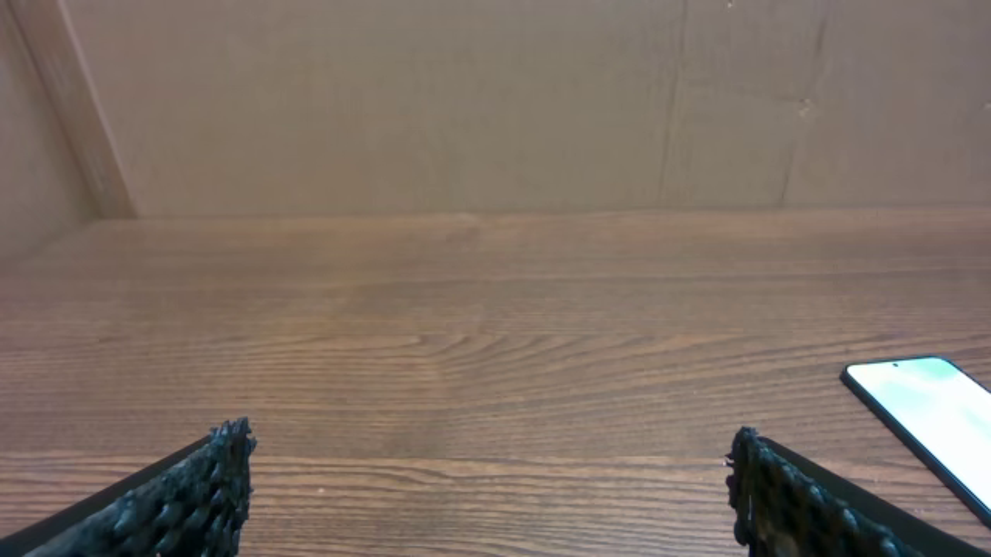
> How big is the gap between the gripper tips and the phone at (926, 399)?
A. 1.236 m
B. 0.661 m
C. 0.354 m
C. 0.354 m
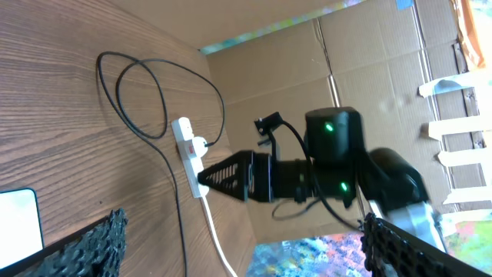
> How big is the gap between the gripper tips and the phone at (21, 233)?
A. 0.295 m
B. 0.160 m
A. 0.295 m
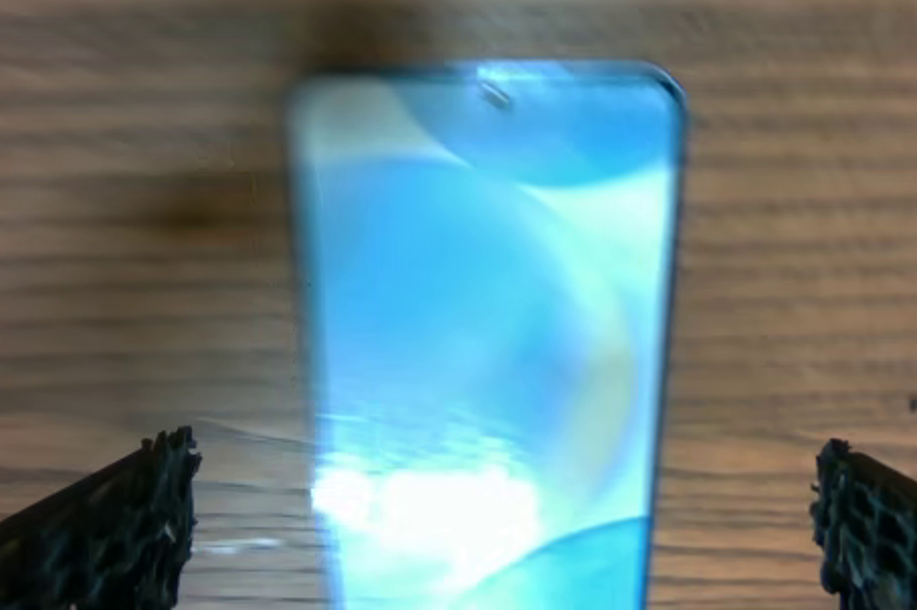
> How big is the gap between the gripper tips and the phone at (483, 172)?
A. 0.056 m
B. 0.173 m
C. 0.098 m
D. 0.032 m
A. 0.056 m
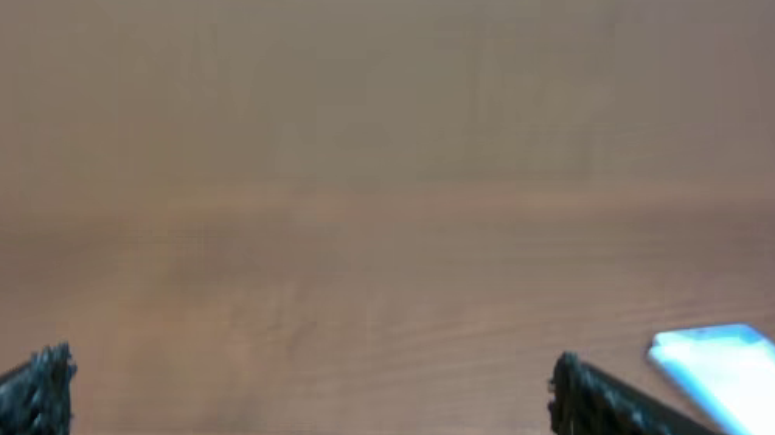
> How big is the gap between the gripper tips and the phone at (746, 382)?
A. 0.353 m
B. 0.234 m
A. 0.353 m
